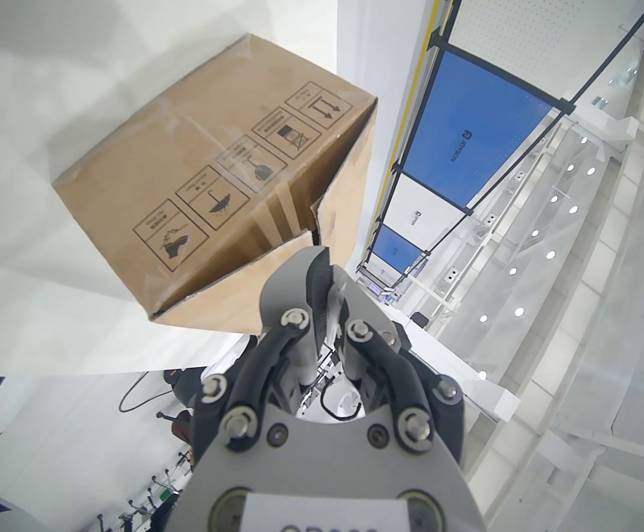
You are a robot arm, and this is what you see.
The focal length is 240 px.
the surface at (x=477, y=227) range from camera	5.52 m.
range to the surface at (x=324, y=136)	0.18 m.
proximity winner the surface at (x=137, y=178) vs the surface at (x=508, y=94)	The surface at (x=137, y=178).
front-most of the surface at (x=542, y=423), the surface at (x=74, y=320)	The surface at (x=74, y=320).
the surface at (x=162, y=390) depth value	2.05 m.
